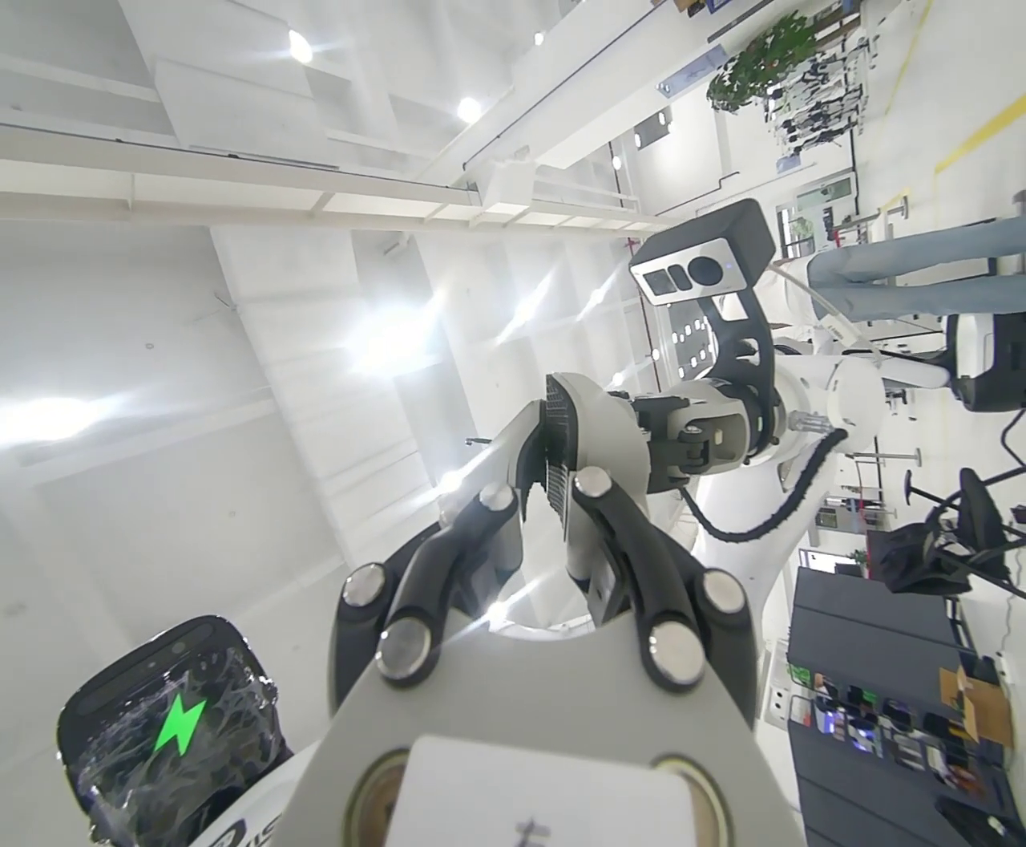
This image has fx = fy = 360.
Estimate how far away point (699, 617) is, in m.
0.067
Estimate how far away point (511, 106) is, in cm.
511.2
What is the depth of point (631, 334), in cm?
709.3
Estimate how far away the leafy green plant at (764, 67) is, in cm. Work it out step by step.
True span ≈ 54.4 cm
Edge pixels: (747, 46), (777, 83)
Span in pixels = √((777 − 747)² + (83 − 46)²) = 48 px
Depth = focal length × true span / span in pixels = 360 × 54.4 / 48 = 408.0 cm
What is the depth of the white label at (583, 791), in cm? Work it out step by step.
True span ≈ 3.7 cm
Edge pixels: (400, 791), (688, 791)
Span in pixels = 688 − 400 = 288 px
Depth = focal length × true span / span in pixels = 360 × 3.7 / 288 = 4.6 cm
